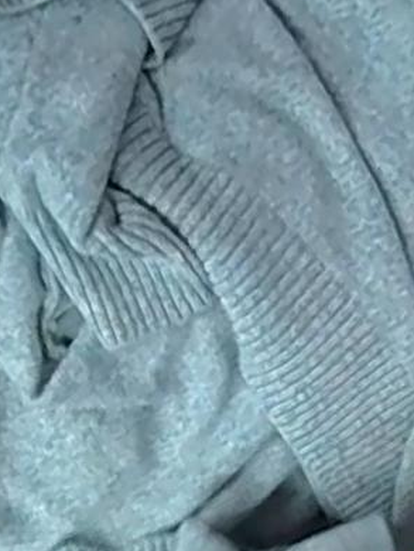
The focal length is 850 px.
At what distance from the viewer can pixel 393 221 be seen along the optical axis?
438mm

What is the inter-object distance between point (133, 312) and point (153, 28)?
0.136 m

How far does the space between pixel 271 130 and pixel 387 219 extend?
7.3 cm

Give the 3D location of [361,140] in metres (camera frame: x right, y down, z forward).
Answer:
(0.078, -0.067, 0.442)

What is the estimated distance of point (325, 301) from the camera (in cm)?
42.7

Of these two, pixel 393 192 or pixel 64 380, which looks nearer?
pixel 64 380

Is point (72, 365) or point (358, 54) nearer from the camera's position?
point (72, 365)

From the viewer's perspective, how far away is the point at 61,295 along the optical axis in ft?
1.308

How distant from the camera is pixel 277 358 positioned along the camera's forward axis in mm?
425

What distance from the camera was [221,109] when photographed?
42.7 cm

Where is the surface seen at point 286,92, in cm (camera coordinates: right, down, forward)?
(3.9, -9.0, 43.8)

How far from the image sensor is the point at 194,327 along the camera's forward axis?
16.51 inches

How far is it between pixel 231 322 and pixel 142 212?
0.231ft

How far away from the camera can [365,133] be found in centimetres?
44.3

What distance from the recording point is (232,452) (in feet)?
1.470

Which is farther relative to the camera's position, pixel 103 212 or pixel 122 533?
pixel 122 533

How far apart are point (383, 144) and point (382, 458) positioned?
0.556 feet

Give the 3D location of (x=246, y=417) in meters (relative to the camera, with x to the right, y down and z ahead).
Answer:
(0.021, 0.075, 0.448)

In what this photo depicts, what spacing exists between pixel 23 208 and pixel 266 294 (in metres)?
0.121

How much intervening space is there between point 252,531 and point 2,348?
189 millimetres

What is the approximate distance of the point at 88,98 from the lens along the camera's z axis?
392mm
